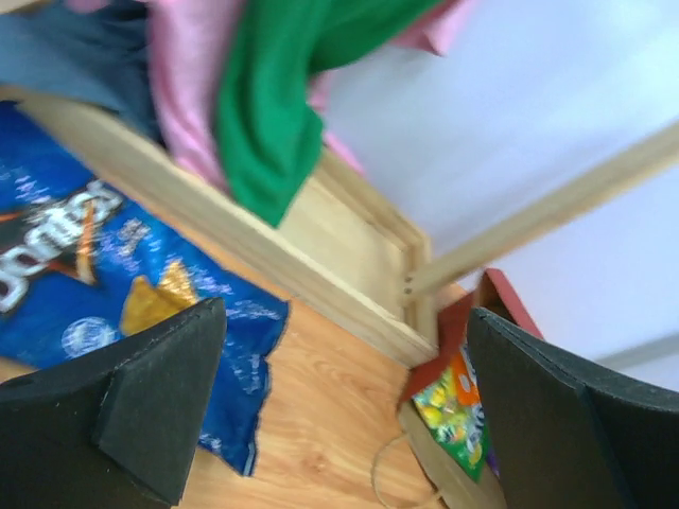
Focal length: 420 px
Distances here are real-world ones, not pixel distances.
Prompt: I'd like to know the distance between the point at x=397, y=239 and the point at x=158, y=143.
Response: 41.8 centimetres.

Prompt: Tell me the distance from the viewpoint to the point at x=397, y=239.
Response: 69.3 centimetres.

Prompt: What's the distance from my viewpoint to the point at x=512, y=137?
Response: 60.1 centimetres.

Prompt: How much further away from here is the point at x=158, y=143 than the point at x=59, y=285?
Response: 8.7 centimetres.

Prompt: Under 83 centimetres from the camera, the point at x=211, y=136? (Y/N)
Response: Y.

